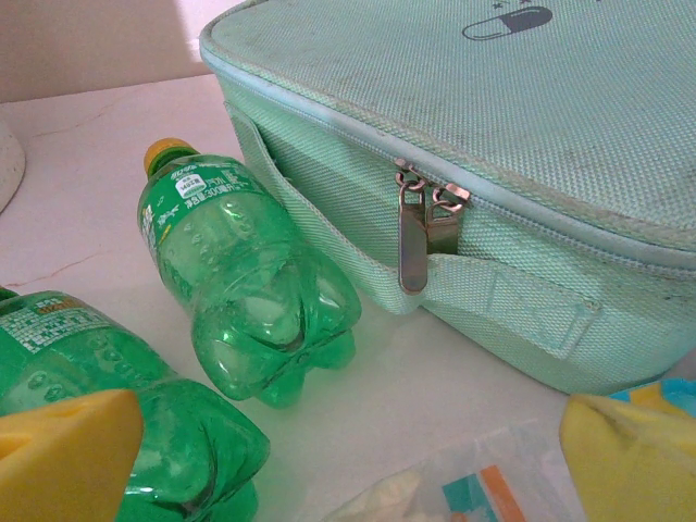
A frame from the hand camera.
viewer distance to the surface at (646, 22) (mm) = 166
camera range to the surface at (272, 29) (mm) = 201
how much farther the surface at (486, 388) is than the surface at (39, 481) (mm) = 100
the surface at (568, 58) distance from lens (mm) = 157
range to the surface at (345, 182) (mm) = 166
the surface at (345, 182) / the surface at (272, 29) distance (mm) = 93
